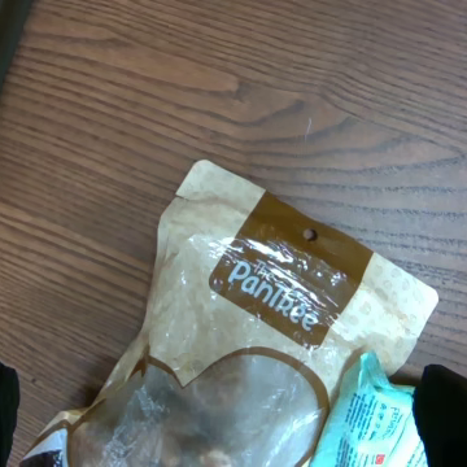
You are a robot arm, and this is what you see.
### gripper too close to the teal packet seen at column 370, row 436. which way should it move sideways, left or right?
left

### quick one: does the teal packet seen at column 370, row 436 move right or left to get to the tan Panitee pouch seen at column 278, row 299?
left

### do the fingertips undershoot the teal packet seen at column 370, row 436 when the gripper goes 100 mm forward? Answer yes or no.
no

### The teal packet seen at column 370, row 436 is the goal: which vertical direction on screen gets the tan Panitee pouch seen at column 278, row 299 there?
down

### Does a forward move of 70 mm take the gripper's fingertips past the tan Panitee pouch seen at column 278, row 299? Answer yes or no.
no

